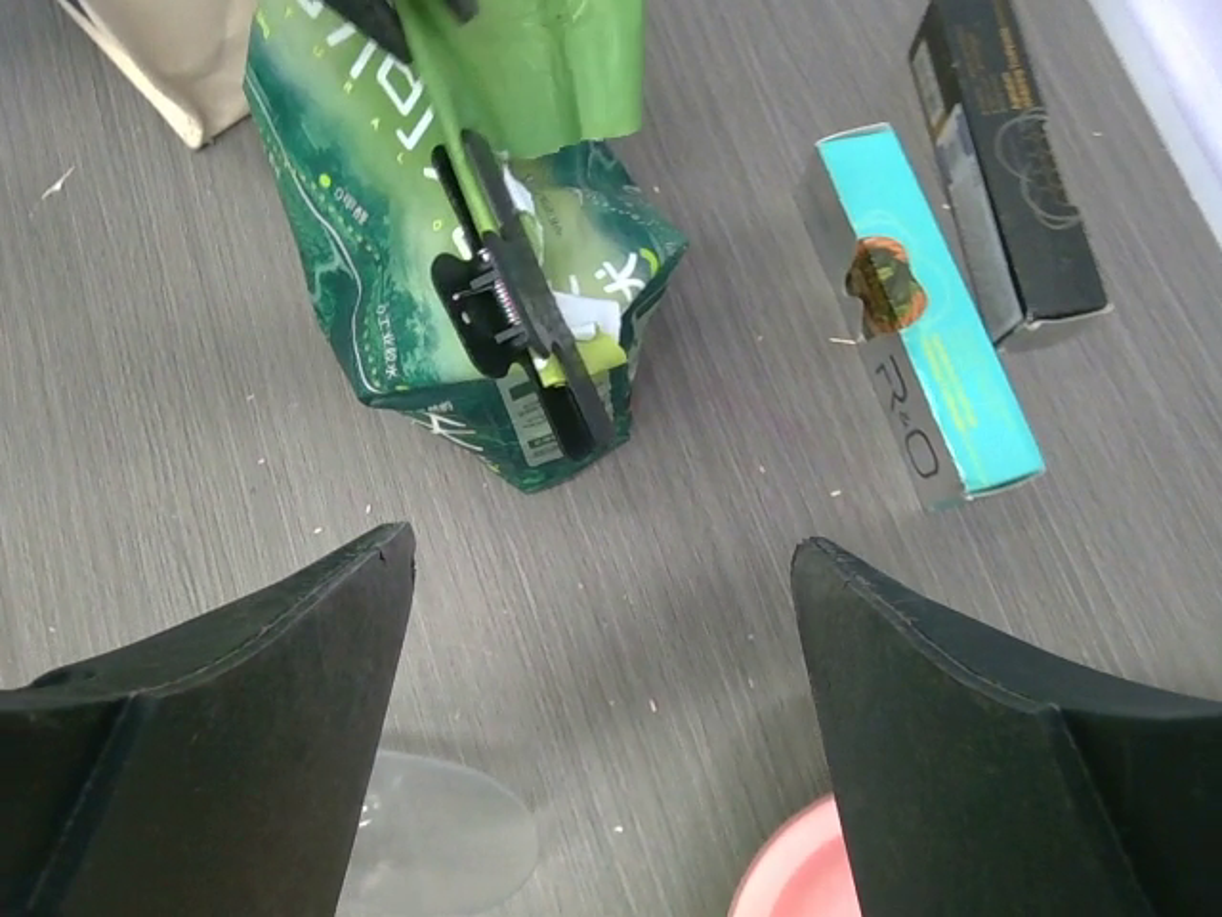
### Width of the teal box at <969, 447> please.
About 2.3 in.

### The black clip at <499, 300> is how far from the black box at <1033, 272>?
About 10.9 in.

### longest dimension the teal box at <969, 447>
About 7.4 in.

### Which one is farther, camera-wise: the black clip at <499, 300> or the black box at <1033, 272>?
The black box.

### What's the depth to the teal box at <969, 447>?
About 13.2 in.

